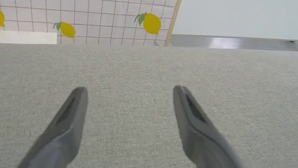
[INFO] the spot at (67, 4) range from camera: 76.2 centimetres
[INFO] larger camera distance the spot at (113, 162) or the spot at (182, 6): the spot at (182, 6)
[INFO] camera depth of the spot at (53, 76): 26.9 centimetres
